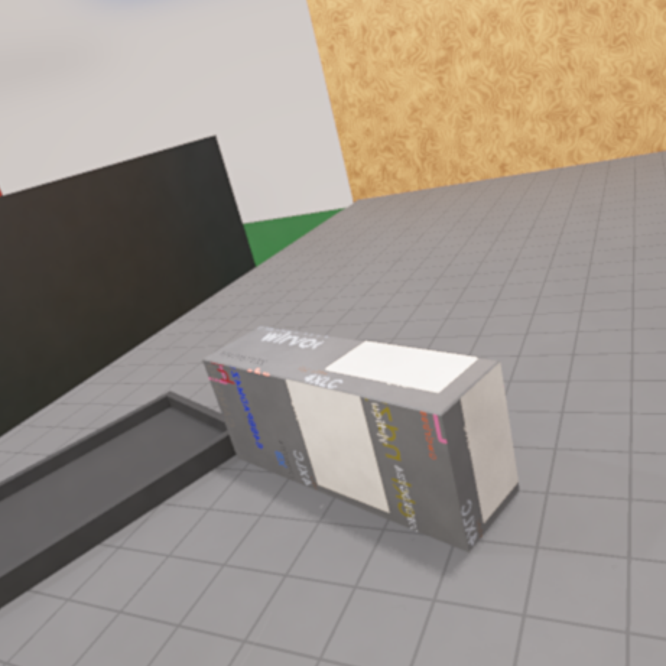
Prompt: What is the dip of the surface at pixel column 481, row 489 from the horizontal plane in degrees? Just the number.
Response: 90

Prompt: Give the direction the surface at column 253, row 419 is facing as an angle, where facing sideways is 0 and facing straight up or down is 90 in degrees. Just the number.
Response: 0

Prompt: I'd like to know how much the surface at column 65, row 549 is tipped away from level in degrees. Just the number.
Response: 90

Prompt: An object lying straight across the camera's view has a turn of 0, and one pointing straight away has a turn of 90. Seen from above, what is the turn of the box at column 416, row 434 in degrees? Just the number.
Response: 44

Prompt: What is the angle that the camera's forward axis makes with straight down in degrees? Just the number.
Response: 69

